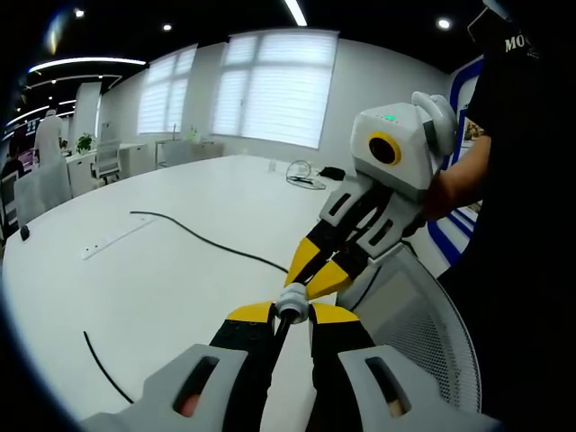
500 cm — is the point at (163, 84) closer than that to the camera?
yes
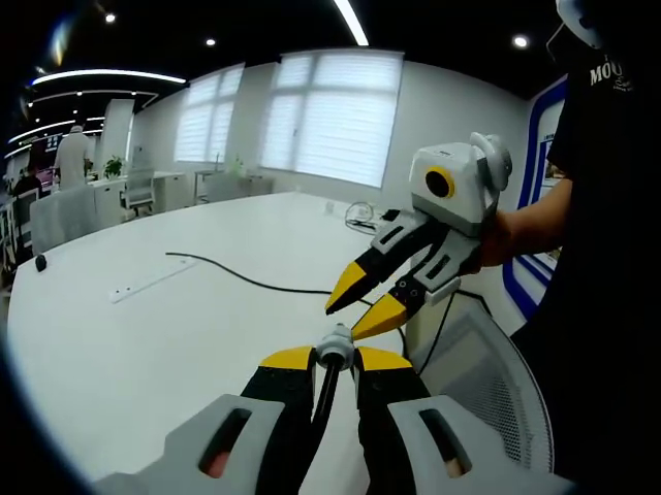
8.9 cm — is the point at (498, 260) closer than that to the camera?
no
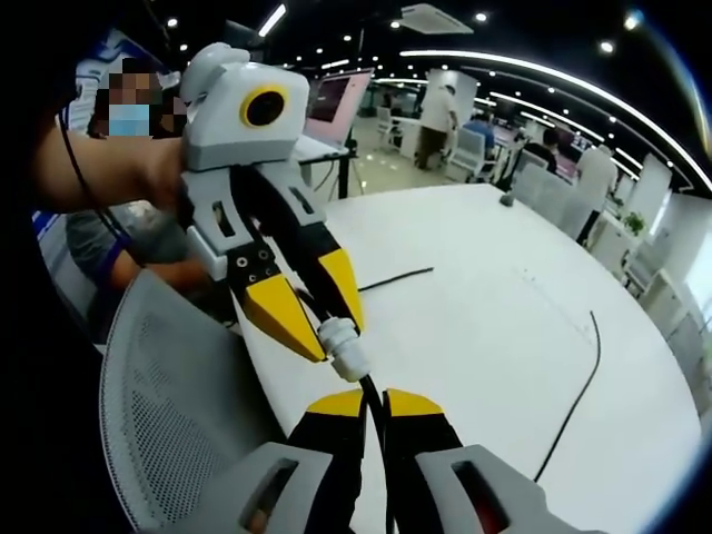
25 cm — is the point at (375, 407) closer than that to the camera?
yes
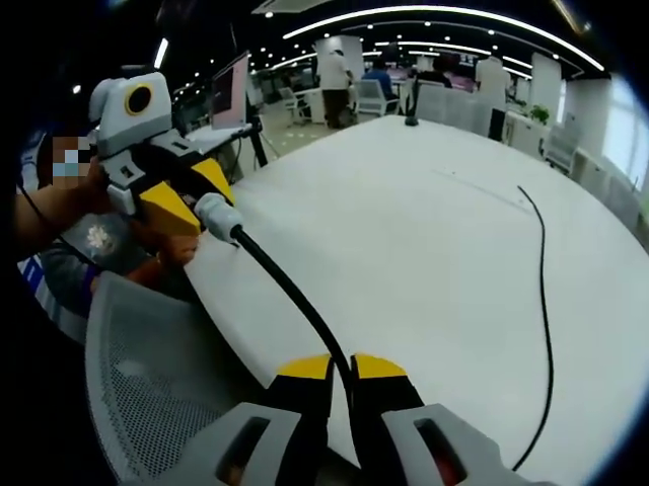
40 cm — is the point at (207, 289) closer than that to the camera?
yes
